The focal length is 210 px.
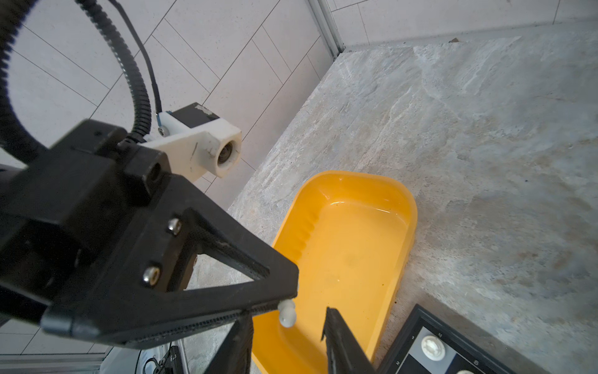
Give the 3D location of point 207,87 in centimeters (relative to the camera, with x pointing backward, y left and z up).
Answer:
(-47.3, 18.3, 24.2)

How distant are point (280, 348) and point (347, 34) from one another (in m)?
0.654

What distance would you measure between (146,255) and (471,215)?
30.7cm

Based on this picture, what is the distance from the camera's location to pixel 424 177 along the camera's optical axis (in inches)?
11.27

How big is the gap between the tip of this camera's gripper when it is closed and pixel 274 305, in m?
0.015

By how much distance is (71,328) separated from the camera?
0.068 metres

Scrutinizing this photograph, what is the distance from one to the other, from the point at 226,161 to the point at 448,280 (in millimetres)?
254

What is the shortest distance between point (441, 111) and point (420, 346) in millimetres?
296

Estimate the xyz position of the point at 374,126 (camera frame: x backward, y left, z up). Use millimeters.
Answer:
(-373, -155, 125)

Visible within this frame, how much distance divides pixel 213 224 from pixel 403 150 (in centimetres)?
31.6

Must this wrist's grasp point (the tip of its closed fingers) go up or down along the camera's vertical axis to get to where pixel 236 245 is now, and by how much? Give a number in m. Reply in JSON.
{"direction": "up", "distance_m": 0.030}

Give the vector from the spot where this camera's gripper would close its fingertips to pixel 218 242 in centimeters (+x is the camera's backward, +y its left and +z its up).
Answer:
(-2.3, 3.8, 2.9)

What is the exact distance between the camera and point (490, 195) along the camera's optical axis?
9.25 inches

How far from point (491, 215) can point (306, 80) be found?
517 mm

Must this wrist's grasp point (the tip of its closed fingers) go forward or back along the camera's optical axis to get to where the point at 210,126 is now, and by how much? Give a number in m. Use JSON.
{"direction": "forward", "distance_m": 0.055}

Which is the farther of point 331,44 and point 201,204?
point 331,44

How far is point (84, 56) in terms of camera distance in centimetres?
36.2

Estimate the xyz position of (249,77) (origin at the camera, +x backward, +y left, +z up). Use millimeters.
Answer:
(-510, 95, 284)

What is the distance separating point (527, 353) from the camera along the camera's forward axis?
175 mm

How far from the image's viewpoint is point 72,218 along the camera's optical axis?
0.068 m

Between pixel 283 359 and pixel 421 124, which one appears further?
pixel 421 124

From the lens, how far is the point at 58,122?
375 millimetres

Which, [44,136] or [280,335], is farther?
[44,136]

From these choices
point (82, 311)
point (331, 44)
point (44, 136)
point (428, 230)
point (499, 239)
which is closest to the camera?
point (82, 311)

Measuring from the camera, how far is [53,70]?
13.79 inches

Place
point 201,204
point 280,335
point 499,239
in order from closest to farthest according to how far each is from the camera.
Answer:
point 201,204
point 499,239
point 280,335

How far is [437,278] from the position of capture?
23.1 centimetres
